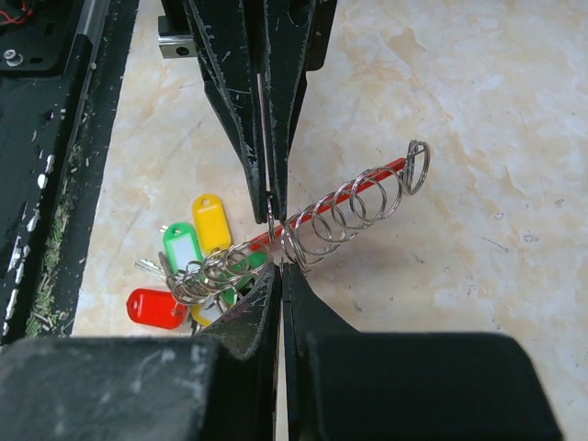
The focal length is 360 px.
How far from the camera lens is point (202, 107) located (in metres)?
0.291

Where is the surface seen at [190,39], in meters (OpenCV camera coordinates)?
(-0.048, -0.086, 0.167)

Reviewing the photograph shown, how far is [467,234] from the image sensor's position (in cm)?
24.9

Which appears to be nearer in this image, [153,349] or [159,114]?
[153,349]

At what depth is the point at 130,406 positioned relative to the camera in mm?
35

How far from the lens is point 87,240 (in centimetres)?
27.0

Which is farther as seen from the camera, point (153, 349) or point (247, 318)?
point (247, 318)

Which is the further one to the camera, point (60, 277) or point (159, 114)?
point (159, 114)

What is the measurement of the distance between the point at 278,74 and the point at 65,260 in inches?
9.07

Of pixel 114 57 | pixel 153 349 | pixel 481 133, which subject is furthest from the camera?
pixel 114 57

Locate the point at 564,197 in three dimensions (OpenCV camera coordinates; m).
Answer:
(0.196, -0.018, 0.258)

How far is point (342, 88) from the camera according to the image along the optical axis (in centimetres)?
29.5

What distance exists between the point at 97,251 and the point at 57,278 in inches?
1.69

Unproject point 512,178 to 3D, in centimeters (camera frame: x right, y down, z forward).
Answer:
(16.1, -3.3, 26.4)

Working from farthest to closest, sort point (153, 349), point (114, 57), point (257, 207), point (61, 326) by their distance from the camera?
point (114, 57)
point (61, 326)
point (257, 207)
point (153, 349)

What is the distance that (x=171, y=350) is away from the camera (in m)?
0.035

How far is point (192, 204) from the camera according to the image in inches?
10.14

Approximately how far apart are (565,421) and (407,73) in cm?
26.5

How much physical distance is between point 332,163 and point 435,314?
0.127m

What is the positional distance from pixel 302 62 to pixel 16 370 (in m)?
0.119

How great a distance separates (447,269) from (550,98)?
0.174 m

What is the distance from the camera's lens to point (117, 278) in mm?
243

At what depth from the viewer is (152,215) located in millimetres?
259
